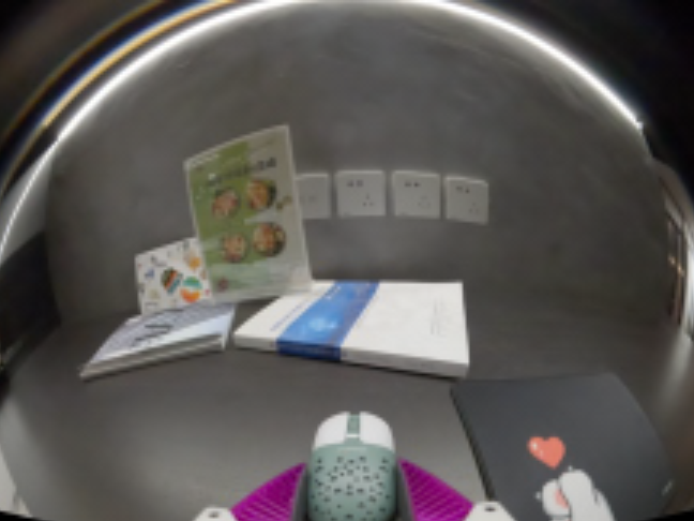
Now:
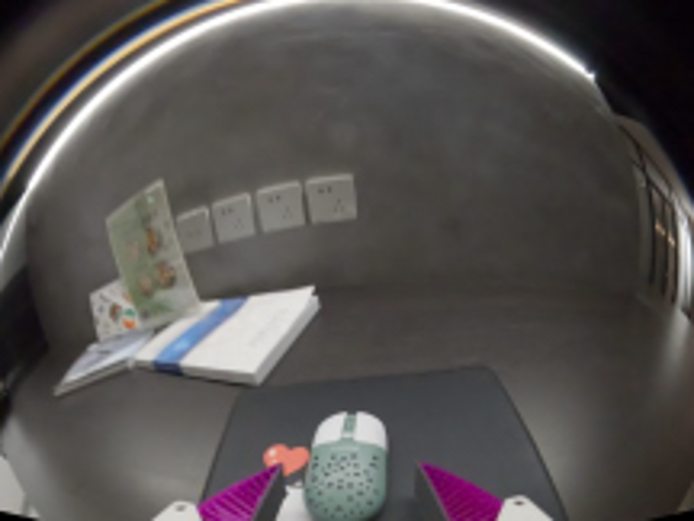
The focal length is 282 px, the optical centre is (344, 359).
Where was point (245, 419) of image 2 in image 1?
[481, 414]
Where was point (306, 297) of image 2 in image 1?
[459, 291]
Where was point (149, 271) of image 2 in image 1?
[244, 232]
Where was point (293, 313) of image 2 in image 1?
[456, 306]
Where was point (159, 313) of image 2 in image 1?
[246, 285]
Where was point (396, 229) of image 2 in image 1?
[515, 242]
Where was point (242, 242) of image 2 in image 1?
[366, 222]
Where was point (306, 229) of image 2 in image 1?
[438, 223]
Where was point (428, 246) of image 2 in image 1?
[536, 262]
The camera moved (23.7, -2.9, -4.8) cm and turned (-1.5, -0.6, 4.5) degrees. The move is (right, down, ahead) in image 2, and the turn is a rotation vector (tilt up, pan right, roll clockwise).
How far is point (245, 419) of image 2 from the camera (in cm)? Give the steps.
In image 1: (481, 414)
Lens distortion: too large to triangulate
Estimated depth ≈ 28.1 cm
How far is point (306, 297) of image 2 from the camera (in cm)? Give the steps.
In image 1: (459, 291)
Lens distortion: too large to triangulate
Estimated depth ≈ 45.3 cm
